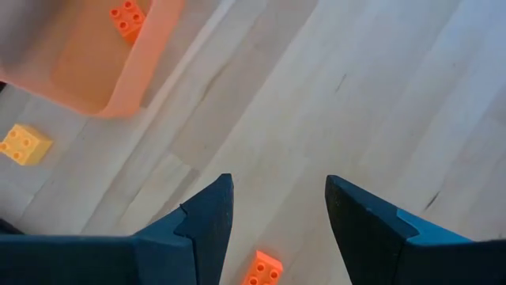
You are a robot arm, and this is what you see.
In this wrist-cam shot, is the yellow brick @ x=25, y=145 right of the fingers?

no

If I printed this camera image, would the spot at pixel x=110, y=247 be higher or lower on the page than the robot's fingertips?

lower

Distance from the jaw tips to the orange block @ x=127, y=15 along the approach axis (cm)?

20.9 centimetres

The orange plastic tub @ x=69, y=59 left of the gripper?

yes

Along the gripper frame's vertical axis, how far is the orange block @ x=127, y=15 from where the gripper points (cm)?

up 9.4 centimetres

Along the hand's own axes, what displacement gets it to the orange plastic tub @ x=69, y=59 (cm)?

left 22.5 centimetres, then up 4.9 centimetres, then forward 21.1 centimetres

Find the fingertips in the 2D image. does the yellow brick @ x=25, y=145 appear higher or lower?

higher

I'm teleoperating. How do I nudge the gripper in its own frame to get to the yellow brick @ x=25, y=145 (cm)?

left 25.9 centimetres, then down 3.7 centimetres, then forward 16.0 centimetres

